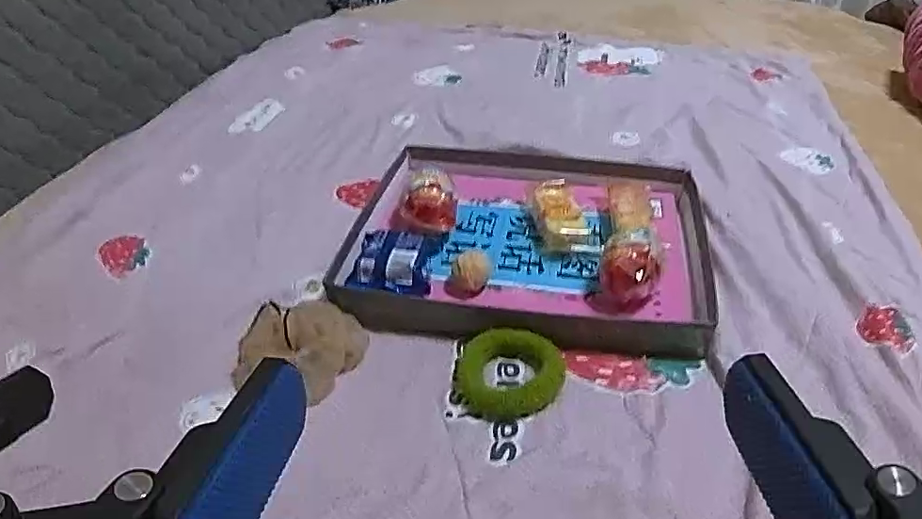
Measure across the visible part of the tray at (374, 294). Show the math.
Actual span ≈ 31.9 cm
Opposite edges: (346, 237), (711, 268)
Span in pixels = √((711 - 346)² + (268 - 237)²) = 366 px
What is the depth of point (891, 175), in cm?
65.1
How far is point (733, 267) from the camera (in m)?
0.491
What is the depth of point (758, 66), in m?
0.938
